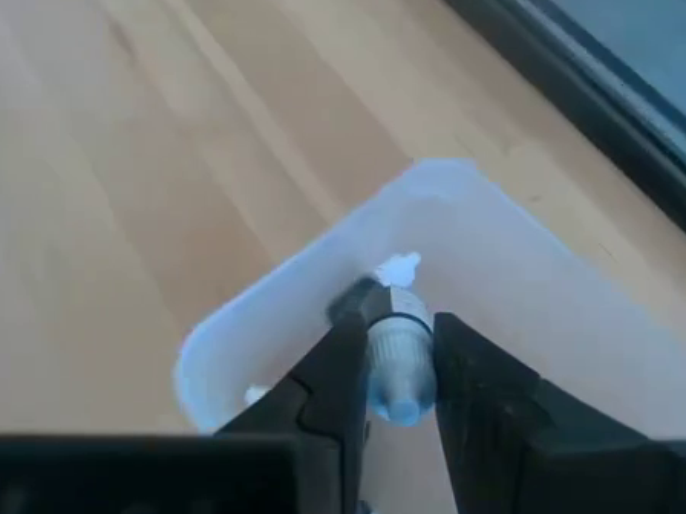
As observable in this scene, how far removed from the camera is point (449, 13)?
1.039 ft

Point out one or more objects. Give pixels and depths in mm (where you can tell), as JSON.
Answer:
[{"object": "clear plastic tub", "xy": [507, 262]}, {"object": "tiny pale food coloring bottle", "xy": [397, 354], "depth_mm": 98}, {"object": "dark cap", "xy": [357, 302]}]

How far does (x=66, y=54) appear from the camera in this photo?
274mm

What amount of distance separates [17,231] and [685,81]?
374mm

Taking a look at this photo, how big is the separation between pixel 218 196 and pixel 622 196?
0.214m

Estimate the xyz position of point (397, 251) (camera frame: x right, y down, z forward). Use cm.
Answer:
(2.6, -0.3, 23.5)

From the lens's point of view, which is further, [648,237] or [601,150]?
[601,150]

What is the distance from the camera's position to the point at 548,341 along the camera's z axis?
223mm

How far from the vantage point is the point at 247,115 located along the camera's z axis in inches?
10.45

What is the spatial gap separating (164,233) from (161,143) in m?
0.053

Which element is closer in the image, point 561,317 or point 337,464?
point 337,464

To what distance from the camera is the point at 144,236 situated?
0.230m

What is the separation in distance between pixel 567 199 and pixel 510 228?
0.129 ft

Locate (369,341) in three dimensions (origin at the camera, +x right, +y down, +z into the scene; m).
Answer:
(0.006, 0.018, 0.104)

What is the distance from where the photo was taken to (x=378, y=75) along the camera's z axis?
287 mm

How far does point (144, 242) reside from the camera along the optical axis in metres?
0.228

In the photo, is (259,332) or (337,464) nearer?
(337,464)

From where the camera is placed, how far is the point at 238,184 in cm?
24.6
